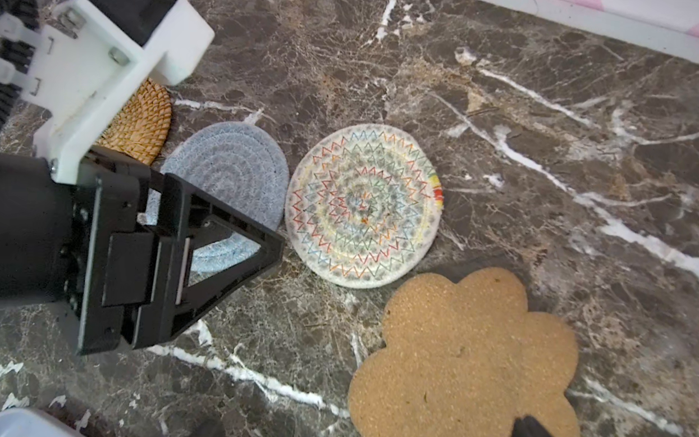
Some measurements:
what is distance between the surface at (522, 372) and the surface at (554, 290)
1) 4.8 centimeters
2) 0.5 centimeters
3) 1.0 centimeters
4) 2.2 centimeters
1) 4.8 centimeters
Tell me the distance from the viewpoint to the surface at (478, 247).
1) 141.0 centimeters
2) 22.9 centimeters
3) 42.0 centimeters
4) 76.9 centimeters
2) 22.9 centimeters
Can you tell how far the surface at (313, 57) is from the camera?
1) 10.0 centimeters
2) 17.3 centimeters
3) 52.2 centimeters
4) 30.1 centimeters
4) 30.1 centimeters
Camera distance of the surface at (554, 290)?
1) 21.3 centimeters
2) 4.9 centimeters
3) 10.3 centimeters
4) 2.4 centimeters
1) 21.3 centimeters
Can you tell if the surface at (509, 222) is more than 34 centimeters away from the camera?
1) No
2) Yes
1) No
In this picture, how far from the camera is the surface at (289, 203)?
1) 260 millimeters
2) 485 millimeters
1) 260 millimeters
